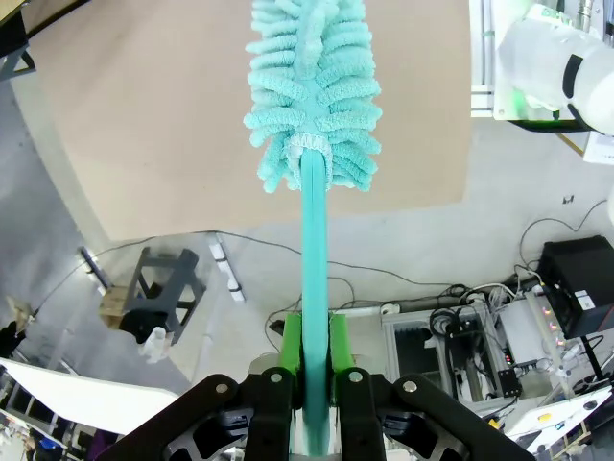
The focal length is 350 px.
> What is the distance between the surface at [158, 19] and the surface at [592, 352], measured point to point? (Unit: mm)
2639 mm
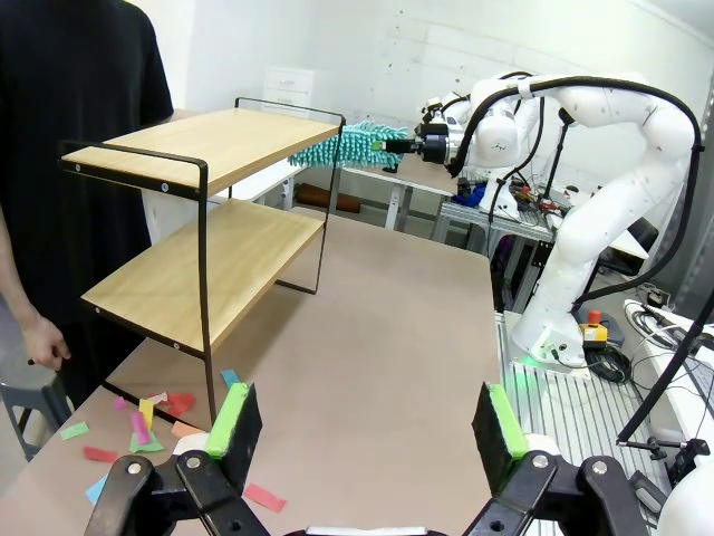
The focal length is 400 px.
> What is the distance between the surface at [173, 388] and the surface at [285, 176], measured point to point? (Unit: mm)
1058 mm
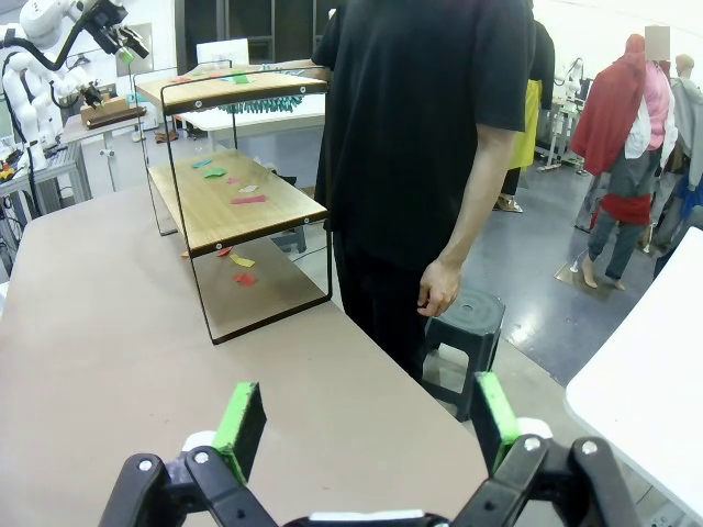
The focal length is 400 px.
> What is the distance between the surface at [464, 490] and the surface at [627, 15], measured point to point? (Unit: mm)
5633 mm
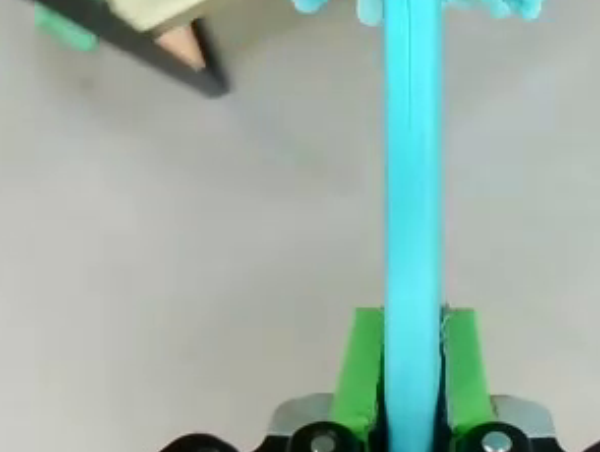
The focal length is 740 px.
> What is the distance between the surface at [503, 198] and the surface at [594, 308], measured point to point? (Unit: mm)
83 mm
